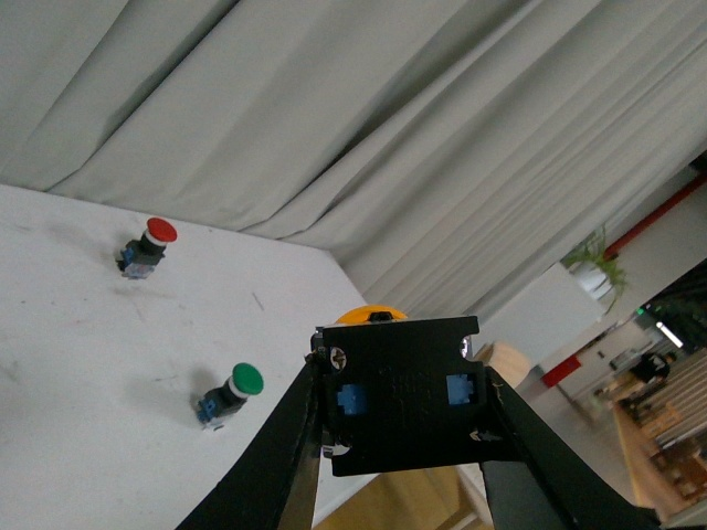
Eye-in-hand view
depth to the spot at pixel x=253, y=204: 748 mm
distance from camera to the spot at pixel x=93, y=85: 433 mm
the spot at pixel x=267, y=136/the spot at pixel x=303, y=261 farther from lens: The spot at pixel x=303, y=261
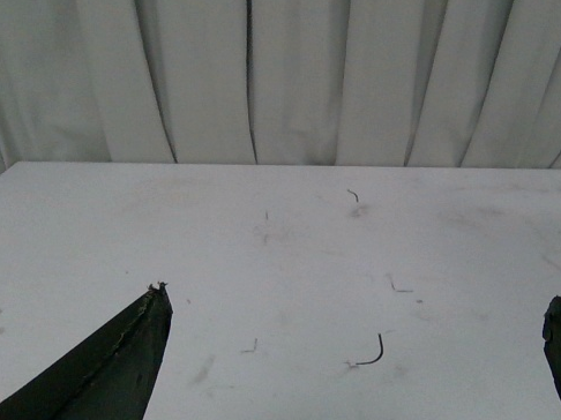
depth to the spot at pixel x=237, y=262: 517 mm
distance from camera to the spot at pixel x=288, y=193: 635 mm
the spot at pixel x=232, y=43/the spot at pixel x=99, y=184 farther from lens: The spot at pixel x=99, y=184
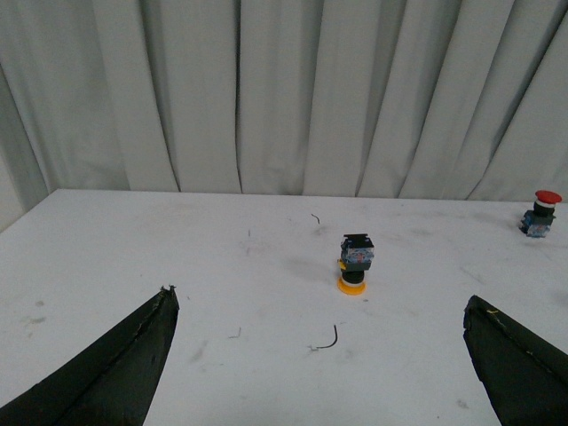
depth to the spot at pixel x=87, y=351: 72 mm
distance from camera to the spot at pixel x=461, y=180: 681 mm
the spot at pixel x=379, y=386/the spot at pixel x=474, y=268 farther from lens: The spot at pixel x=474, y=268
